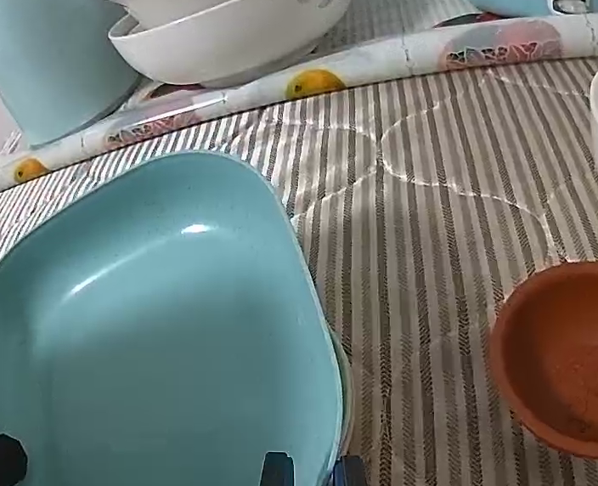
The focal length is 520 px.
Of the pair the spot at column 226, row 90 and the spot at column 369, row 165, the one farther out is the spot at column 226, row 90.
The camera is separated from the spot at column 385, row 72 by 0.321 meters.
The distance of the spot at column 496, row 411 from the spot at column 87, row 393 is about 0.149 meters.
